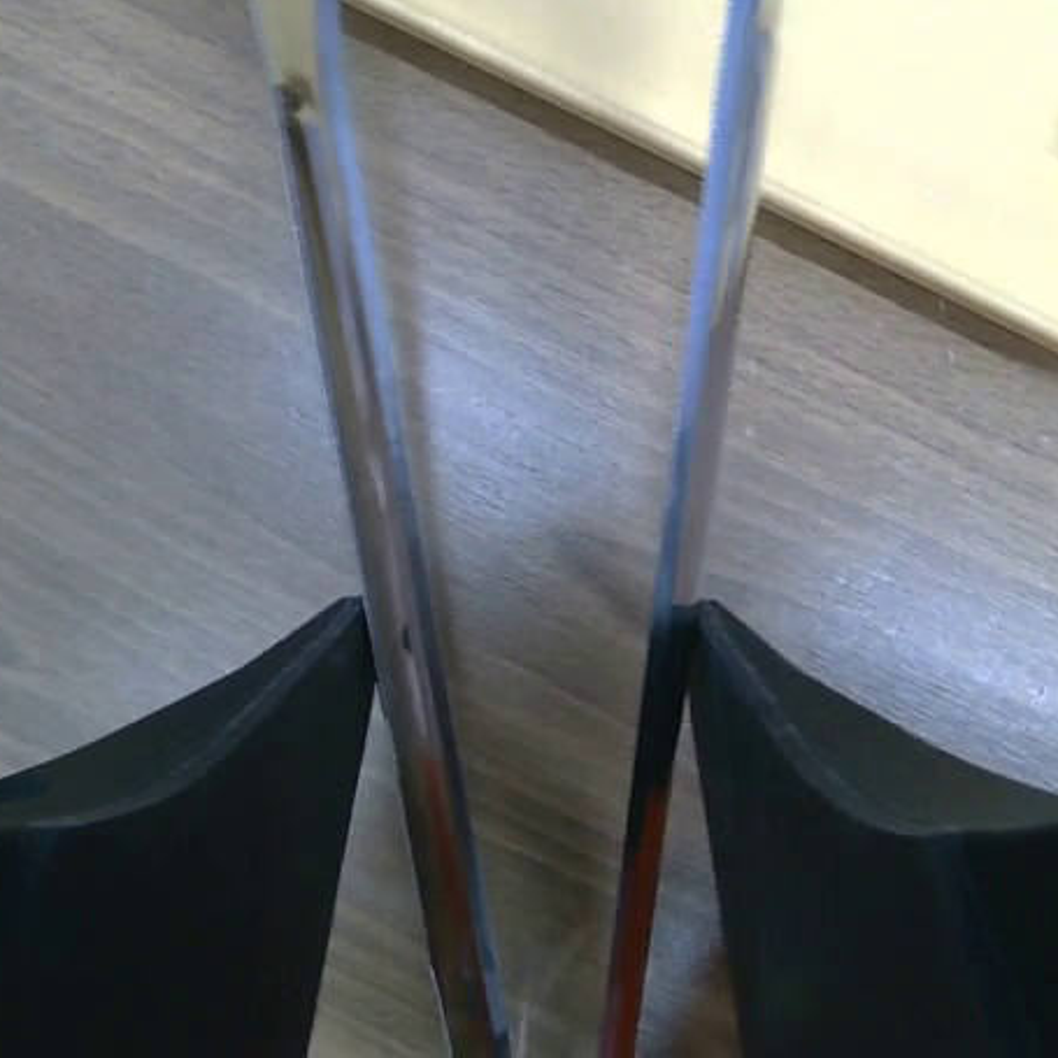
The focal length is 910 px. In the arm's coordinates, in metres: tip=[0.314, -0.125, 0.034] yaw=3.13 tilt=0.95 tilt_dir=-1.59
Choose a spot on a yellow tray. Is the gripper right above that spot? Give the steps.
Yellow tray: at (945, 68)
Spot straight below the gripper: (531, 619)
Gap right in the picture ≈ 0.079 m
Gap up in the picture ≈ 0.105 m
Picture right, in the arm's axes = (cos(yaw), sin(yaw)) = (cos(3.13), sin(3.13)) = (-1.000, 0.012)
Picture up, in the arm's axes = (-sin(yaw), cos(yaw)) = (-0.012, -1.000)
Move = gap right × picture right + gap up × picture up = 0.079 × (-1.000, 0.012) + 0.105 × (-0.012, -1.000) = (-0.080, -0.104) m
Target = tip + move = (0.314, -0.125) + (-0.080, -0.104) = (0.234, -0.229) m
Length of the move = √((-0.080)² + (-0.104)²) = 0.131 m
Lined up (within 0.02 m)? 0.131 ≥ 0.02, so no
